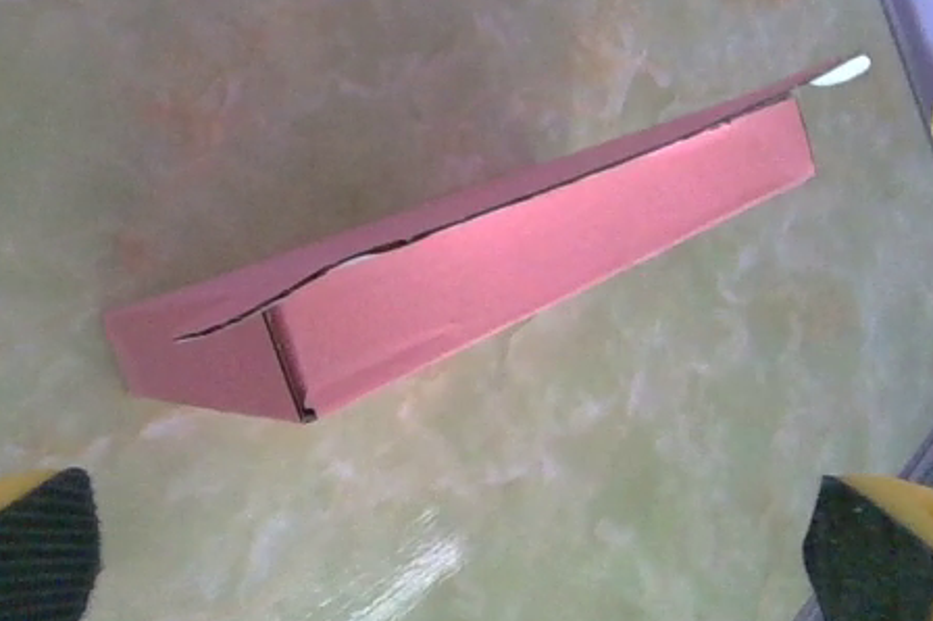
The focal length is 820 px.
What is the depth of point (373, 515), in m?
0.302
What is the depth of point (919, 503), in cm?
7.9
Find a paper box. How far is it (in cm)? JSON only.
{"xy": [482, 257], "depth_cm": 18.4}
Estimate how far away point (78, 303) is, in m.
0.257
